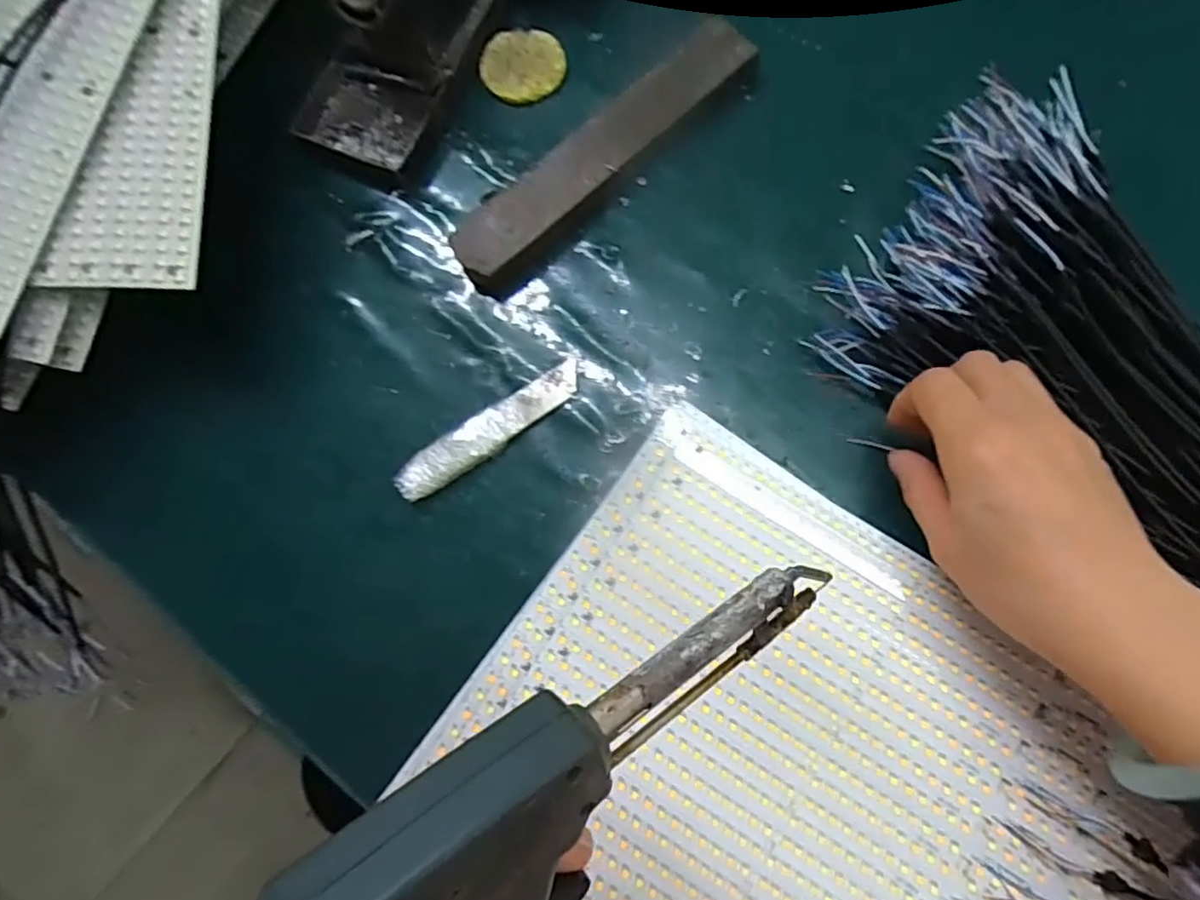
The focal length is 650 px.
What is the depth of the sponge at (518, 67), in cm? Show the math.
Edges: (478, 67), (568, 67)
True size ≈ 5.2 cm
Size in pixels = 568 − 478 = 90 px
Distance = focal length × true size / size in pixels = 650 × 5.2 / 90 = 37.6 cm
